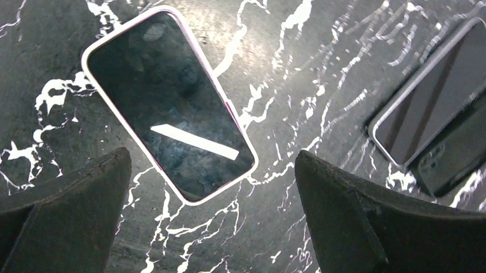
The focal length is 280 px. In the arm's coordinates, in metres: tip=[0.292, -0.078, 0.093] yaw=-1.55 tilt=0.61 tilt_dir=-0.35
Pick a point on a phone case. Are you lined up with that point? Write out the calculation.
Phone case: pixel (147, 14)
Going straight down, the gripper lands at: (191, 120)
Offset right in the picture ~ -0.027 m
Offset up in the picture ~ 0.076 m
Picture right, in the arm's axes = (cos(yaw), sin(yaw)) = (cos(-1.55), sin(-1.55)) = (0.021, -1.000)
Picture up, in the arm's axes = (-sin(yaw), cos(yaw)) = (1.000, 0.021)
Move = offset right * picture right + offset up * picture up = -0.027 * (0.021, -1.000) + 0.076 * (1.000, 0.021) = (0.075, 0.029) m
New position = tip + move = (0.292, -0.078) + (0.075, 0.029) = (0.367, -0.049) m
Length of the move = sqrt(0.075**2 + 0.029**2) = 0.080 m
Lined up (within 0.02 m)? 0.080 >= 0.02, so no
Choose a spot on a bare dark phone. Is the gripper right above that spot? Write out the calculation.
Bare dark phone: pixel (147, 68)
Going straight down, the gripper lands at: (191, 120)
Offset right in the picture ~ -0.030 m
Offset up in the picture ~ 0.041 m
Picture right, in the arm's axes = (cos(yaw), sin(yaw)) = (cos(-1.55), sin(-1.55)) = (0.021, -1.000)
Picture up, in the arm's axes = (-sin(yaw), cos(yaw)) = (1.000, 0.021)
Move = offset right * picture right + offset up * picture up = -0.030 * (0.021, -1.000) + 0.041 * (1.000, 0.021) = (0.040, 0.031) m
New position = tip + move = (0.292, -0.078) + (0.040, 0.031) = (0.332, -0.047) m
Length of the move = sqrt(0.040**2 + 0.031**2) = 0.051 m
Lined up (within 0.02 m)? 0.051 >= 0.02, so no
